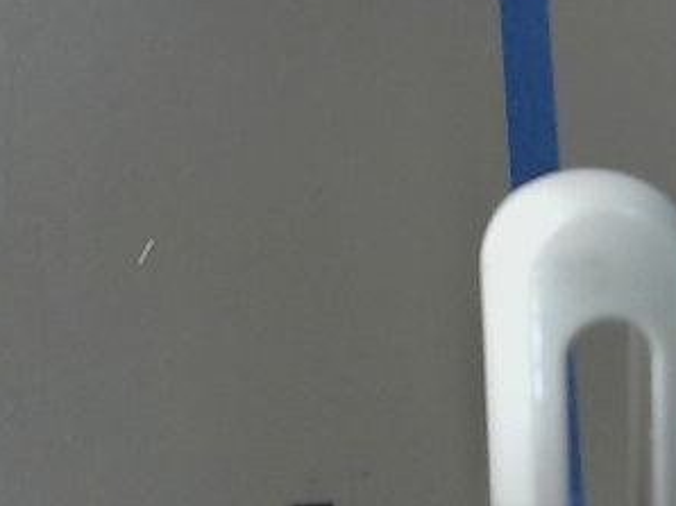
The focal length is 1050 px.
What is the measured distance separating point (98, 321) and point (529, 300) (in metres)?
0.103

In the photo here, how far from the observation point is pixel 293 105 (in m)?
0.207

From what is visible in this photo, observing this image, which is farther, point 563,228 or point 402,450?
point 402,450

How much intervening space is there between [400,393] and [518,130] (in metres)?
0.056

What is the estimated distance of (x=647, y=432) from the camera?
0.575 feet

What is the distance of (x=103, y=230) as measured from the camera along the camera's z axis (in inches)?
8.16

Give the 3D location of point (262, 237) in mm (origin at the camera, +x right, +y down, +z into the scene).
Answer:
(-15, -3, 205)

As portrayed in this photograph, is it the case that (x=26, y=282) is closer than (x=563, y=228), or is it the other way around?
(x=563, y=228)

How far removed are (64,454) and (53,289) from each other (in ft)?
0.102

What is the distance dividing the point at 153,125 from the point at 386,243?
5.1 centimetres

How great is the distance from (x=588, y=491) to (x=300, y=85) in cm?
9.5

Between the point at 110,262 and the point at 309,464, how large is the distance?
54 mm

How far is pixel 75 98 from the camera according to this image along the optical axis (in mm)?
210

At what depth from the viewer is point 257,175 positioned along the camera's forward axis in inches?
8.13

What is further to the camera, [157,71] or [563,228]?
[157,71]

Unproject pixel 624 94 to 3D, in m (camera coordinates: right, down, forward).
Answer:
(0.057, -0.031, 0.203)

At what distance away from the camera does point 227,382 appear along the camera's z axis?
0.667ft

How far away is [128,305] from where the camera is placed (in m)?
0.206

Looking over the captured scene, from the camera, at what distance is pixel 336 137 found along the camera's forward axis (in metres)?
0.206

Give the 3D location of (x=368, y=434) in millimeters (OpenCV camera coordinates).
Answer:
(6, 34, 201)

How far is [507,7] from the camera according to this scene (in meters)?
0.206
